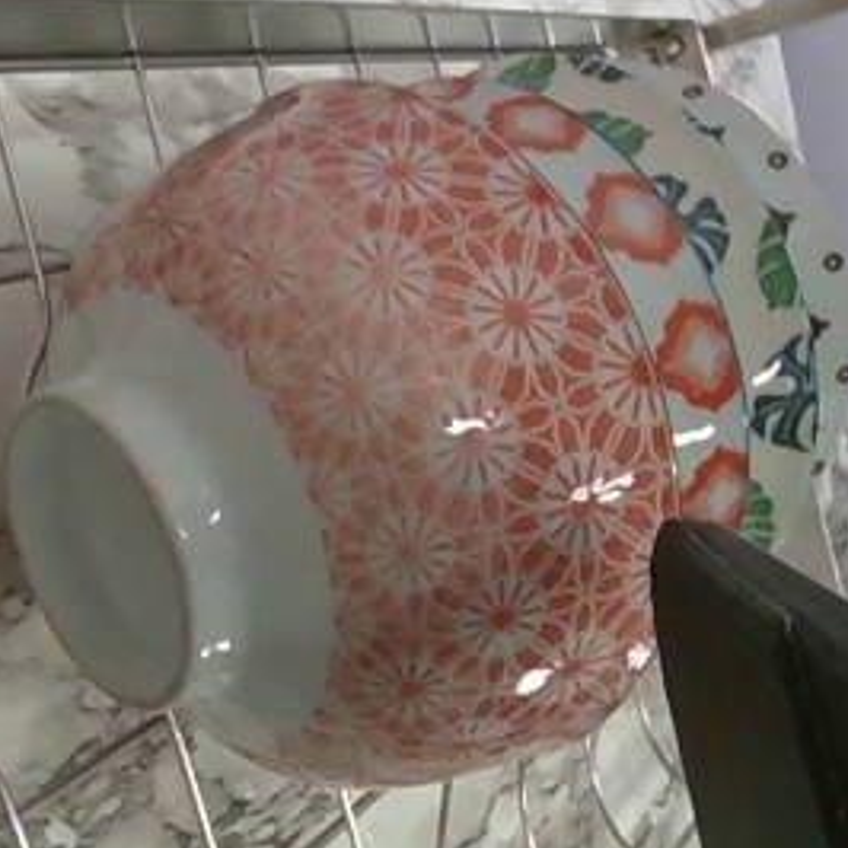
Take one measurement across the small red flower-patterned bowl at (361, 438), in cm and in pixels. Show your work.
Actual span ~ 10.6 cm
Edge pixels: (194, 719), (580, 129)
Span in pixels = sqrt((580 - 194)**2 + (719 - 129)**2) = 705 px
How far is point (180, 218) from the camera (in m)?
0.17
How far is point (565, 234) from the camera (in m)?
0.17
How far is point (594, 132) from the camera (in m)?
0.20
